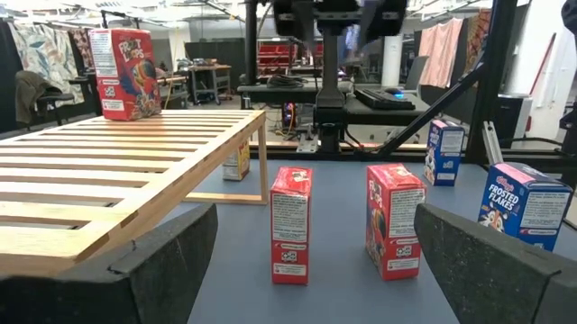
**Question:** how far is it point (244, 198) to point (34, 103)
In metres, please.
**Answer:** ~4.880 metres

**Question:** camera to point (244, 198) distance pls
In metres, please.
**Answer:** ~0.534 metres

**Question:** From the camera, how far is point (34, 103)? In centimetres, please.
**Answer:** ~392.1 centimetres

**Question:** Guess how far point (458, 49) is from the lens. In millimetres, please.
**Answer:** ~4914 millimetres

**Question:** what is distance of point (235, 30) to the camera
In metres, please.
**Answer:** ~5.525 metres

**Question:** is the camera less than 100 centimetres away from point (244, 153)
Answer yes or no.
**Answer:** yes

